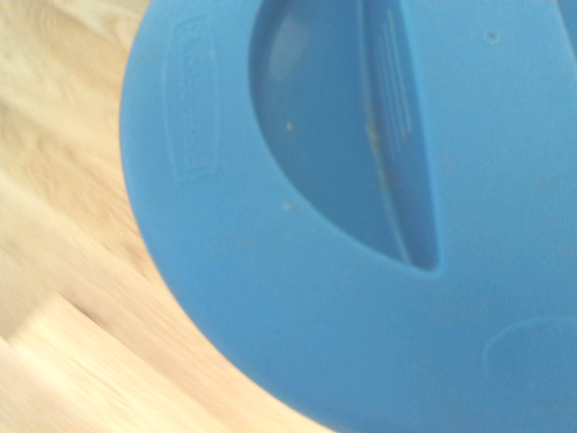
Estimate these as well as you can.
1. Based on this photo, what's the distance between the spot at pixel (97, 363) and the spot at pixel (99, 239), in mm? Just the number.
96
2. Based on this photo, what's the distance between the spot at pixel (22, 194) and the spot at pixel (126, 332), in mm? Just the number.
141
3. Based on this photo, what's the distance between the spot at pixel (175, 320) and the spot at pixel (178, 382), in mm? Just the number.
46
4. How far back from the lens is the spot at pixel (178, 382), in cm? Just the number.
41.9
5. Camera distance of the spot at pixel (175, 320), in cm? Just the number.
43.1
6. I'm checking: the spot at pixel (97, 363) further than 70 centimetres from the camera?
no
